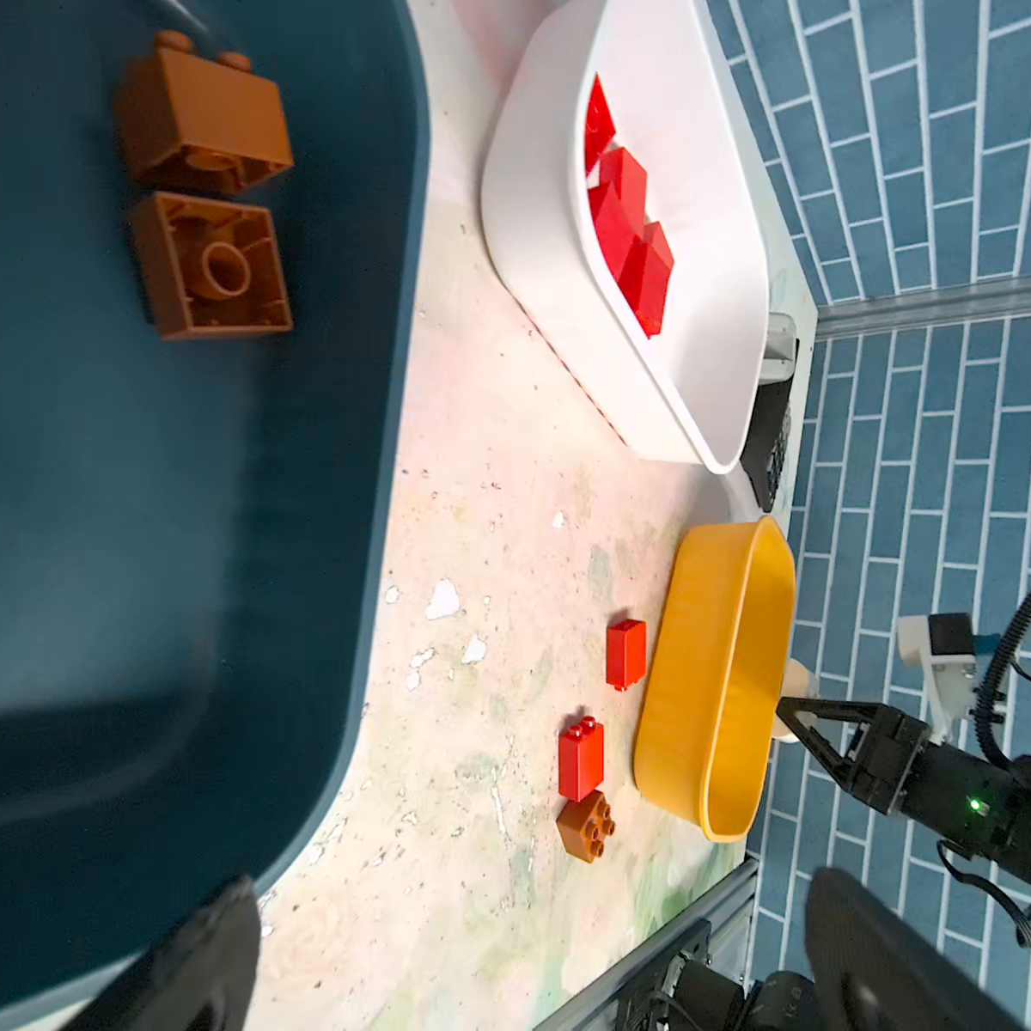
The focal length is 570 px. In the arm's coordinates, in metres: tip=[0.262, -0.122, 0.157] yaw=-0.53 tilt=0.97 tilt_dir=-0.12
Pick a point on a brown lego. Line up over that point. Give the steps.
Brown lego: at (200, 112)
Going straight down, the gripper lands at: (150, 703)
Error right in the image ≈ 0.011 m
Error up in the image ≈ 0.151 m
Image right, in the arm's axes = (cos(yaw), sin(yaw)) = (cos(-0.53), sin(-0.53)) = (0.863, -0.506)
Image up, in the arm's axes = (-sin(yaw), cos(yaw)) = (0.506, 0.863)
Move = error right × image right + error up × image up = 0.011 × (0.863, -0.506) + 0.151 × (0.506, 0.863) = (0.086, 0.125) m
Target = tip + move = (0.262, -0.122) + (0.086, 0.125) = (0.348, 0.003) m
Distance to move = √(0.086² + 0.125²) = 0.152 m
Lined up already (within 0.02 m)? 0.152 ≥ 0.02, so no
